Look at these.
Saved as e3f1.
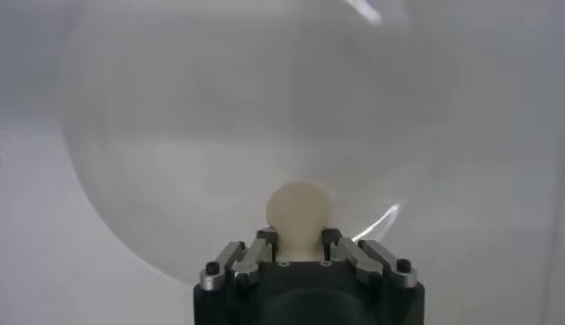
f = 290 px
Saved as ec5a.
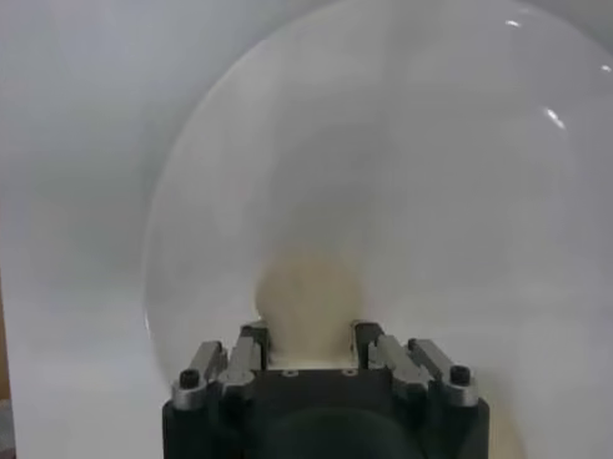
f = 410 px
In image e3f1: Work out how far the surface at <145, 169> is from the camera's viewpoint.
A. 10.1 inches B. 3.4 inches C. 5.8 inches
A. 10.1 inches
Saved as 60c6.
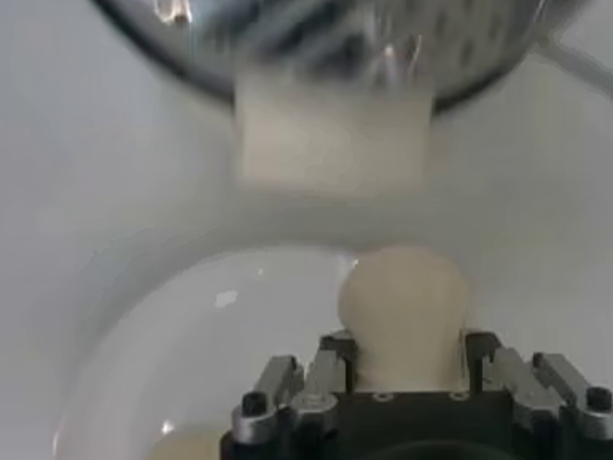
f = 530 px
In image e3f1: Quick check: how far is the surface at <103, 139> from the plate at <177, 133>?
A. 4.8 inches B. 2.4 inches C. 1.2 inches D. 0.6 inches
B. 2.4 inches
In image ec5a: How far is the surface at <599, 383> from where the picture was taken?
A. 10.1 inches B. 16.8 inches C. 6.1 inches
A. 10.1 inches
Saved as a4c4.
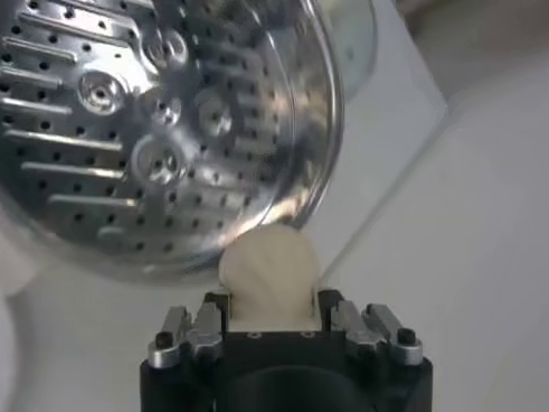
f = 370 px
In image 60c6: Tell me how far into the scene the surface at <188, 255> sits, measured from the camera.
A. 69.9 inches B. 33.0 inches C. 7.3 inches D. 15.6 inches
D. 15.6 inches
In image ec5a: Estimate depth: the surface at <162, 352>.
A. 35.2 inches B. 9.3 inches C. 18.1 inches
B. 9.3 inches
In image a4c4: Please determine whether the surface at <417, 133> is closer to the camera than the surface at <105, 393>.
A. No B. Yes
A. No
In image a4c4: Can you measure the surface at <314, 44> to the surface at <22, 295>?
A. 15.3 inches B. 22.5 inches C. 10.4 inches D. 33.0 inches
A. 15.3 inches
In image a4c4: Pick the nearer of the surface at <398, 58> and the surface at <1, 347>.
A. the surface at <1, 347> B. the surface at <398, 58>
A. the surface at <1, 347>
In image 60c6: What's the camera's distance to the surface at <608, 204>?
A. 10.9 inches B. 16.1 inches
B. 16.1 inches
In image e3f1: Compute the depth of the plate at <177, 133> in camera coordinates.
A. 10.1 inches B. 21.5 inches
A. 10.1 inches
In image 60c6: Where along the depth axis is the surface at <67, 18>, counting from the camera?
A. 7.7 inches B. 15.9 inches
B. 15.9 inches
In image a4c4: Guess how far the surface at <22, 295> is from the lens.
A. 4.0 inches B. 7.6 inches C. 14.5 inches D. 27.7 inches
C. 14.5 inches
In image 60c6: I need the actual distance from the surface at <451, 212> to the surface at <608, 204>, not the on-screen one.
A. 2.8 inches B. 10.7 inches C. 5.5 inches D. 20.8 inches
C. 5.5 inches
